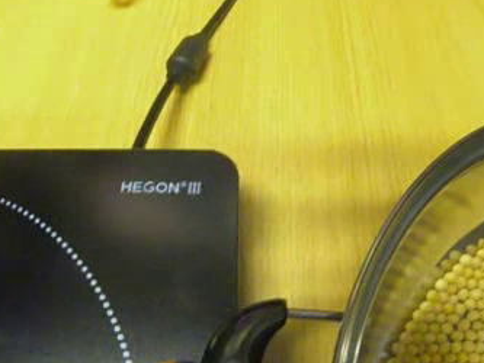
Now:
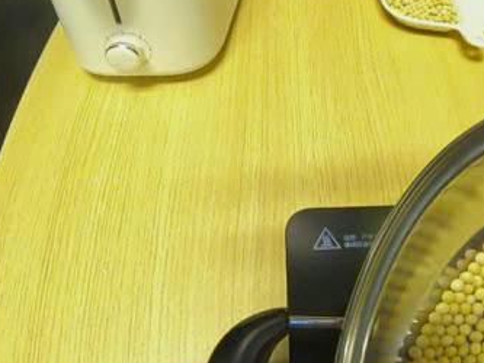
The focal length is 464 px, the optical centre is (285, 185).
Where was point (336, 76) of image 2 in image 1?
out of view
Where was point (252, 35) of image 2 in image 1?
out of view
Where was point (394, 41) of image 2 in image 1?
out of view
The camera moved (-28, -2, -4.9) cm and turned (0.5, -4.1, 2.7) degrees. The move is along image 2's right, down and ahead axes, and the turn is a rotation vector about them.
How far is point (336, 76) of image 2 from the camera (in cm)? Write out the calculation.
Match in image 1: out of view, so can't triangulate
Estimated depth ≈ 36.1 cm
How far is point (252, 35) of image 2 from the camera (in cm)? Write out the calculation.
Match in image 1: out of view, so can't triangulate
Estimated depth ≈ 38.9 cm
